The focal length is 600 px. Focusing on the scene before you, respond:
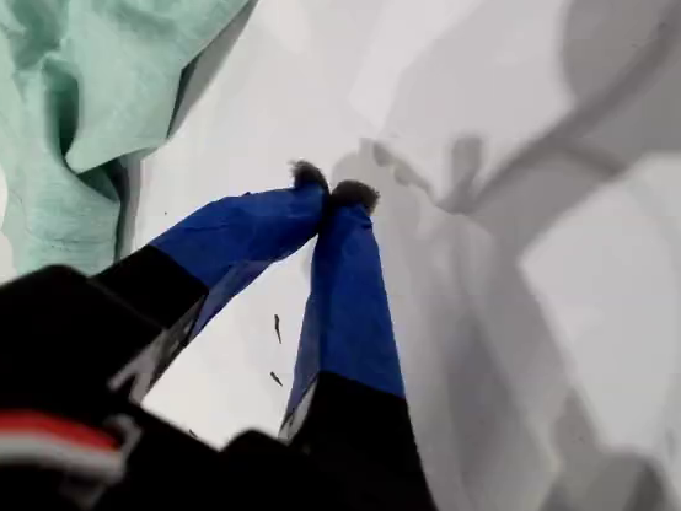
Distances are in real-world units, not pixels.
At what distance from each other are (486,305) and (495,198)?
31mm

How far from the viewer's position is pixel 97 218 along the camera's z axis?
26.7 centimetres

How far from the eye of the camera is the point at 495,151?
168 millimetres

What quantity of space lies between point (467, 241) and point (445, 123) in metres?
0.035

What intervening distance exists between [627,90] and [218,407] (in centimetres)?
19.2

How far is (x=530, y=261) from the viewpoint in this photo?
16.6 cm

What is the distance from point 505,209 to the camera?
168mm

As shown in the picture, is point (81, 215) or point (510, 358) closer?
point (510, 358)

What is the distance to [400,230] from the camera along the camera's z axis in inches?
7.48

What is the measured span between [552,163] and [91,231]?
201 millimetres

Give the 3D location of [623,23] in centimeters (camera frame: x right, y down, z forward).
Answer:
(6.6, -5.4, 14.4)

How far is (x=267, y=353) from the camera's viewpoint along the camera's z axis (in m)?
0.233

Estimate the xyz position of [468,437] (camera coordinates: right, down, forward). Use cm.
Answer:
(3.9, 5.5, 18.5)

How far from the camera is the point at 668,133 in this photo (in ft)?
0.465

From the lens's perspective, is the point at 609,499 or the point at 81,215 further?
the point at 81,215

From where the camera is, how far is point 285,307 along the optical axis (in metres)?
0.225

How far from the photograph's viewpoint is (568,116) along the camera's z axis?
0.508 ft

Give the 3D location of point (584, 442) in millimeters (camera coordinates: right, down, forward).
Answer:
(65, 50, 164)

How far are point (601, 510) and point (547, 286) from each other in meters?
0.061

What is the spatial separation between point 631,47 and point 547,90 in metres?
0.021
